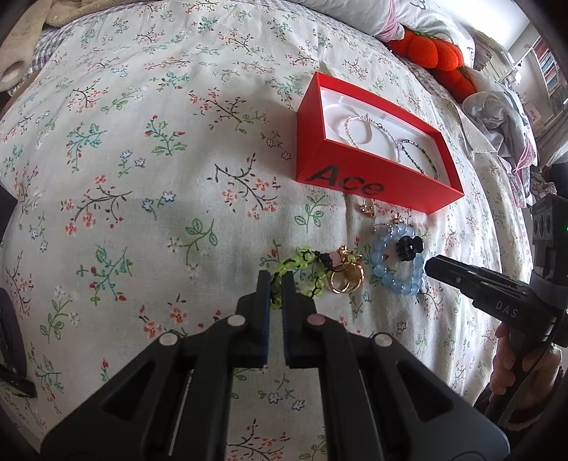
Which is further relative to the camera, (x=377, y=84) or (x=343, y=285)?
(x=377, y=84)

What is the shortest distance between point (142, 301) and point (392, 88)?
1.681ft

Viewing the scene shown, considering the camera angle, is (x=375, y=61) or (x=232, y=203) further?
(x=375, y=61)

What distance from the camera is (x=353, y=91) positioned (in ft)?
0.578

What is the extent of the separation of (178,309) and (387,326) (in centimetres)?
16.4

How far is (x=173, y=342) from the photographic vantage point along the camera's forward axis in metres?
0.064

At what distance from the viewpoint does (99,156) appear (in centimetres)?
12.9

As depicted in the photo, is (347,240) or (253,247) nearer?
(253,247)

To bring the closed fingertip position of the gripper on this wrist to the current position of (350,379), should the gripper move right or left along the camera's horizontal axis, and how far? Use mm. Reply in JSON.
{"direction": "right", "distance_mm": 22}

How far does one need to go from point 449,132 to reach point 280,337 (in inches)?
23.43

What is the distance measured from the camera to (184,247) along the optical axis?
0.132m

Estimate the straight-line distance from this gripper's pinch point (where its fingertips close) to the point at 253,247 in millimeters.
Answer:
29

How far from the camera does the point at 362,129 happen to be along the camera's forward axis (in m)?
0.181

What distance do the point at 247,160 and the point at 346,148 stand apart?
0.250 ft

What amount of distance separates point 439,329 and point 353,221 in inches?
6.06

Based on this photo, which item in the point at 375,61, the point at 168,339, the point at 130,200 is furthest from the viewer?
the point at 375,61

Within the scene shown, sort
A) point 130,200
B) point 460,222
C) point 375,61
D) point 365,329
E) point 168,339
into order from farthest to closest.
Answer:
point 375,61
point 460,222
point 365,329
point 130,200
point 168,339

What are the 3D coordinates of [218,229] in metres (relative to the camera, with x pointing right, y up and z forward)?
(-0.037, -0.004, 0.143)

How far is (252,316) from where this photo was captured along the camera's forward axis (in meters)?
0.082

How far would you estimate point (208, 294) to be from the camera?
129 millimetres

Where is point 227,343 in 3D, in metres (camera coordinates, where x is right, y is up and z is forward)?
(-0.016, -0.041, 0.066)

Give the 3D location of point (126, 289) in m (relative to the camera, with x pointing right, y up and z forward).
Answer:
(-0.092, -0.041, 0.109)

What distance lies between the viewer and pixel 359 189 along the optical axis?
0.185m

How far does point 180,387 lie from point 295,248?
12.0 centimetres

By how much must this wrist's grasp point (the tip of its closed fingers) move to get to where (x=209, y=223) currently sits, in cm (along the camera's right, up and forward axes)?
(-4.3, 3.5, 1.0)

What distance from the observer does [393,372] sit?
4.8cm

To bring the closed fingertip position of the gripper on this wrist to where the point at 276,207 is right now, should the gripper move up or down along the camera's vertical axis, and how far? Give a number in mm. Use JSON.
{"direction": "up", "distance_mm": 47}
